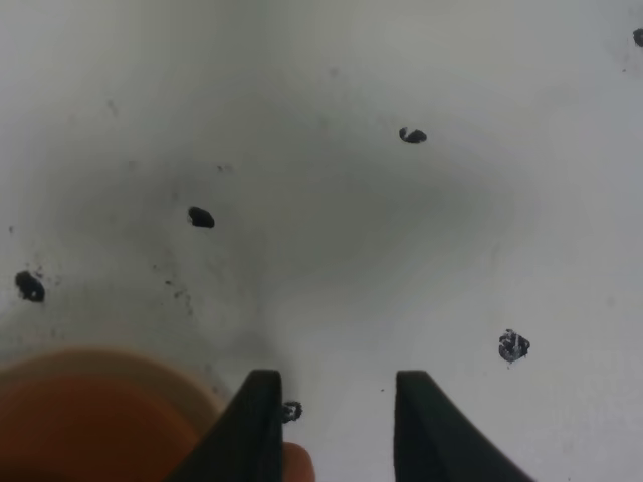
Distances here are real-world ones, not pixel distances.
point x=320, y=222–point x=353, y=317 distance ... 3 cm
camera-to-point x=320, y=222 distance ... 21 cm
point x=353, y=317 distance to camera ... 20 cm
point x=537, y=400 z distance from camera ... 20 cm
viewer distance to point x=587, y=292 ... 21 cm
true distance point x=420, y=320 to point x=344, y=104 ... 8 cm
